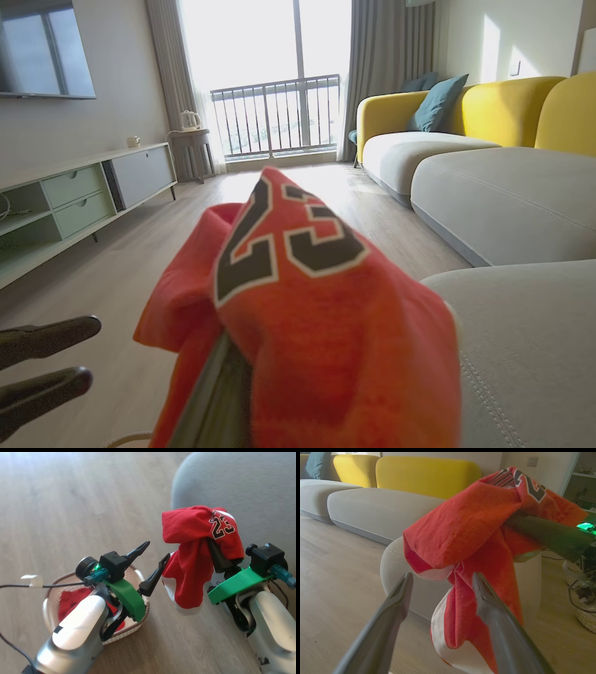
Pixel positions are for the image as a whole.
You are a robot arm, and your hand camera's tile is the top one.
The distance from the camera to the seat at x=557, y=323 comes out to 1.1 ft.
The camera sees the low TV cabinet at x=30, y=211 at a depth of 4.3 ft.
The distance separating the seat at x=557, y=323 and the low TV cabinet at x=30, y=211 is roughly 5.9 ft.
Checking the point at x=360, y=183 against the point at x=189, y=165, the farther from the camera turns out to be the point at x=189, y=165.
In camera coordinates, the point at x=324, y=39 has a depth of 11.0 ft.
